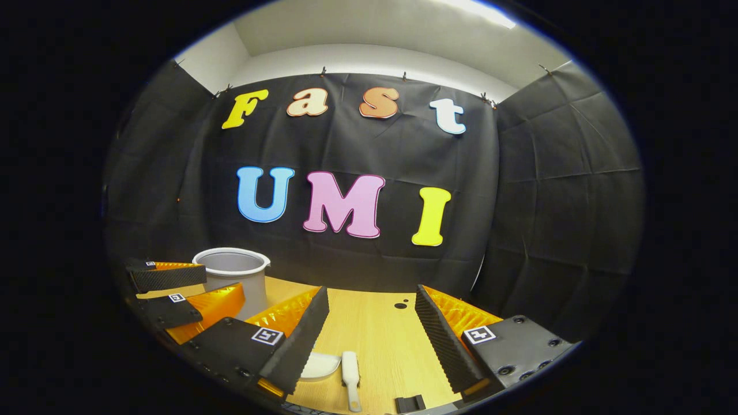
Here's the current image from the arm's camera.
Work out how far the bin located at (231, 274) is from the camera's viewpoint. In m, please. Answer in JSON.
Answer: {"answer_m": 0.288}
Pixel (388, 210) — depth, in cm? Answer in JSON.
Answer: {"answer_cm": 83.1}
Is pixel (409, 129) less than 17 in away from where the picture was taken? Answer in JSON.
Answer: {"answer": false}
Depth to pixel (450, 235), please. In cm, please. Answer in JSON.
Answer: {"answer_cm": 87.9}
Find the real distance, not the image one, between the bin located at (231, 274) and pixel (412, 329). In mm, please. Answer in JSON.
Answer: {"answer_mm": 592}
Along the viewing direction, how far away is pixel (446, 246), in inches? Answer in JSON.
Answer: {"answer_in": 34.5}
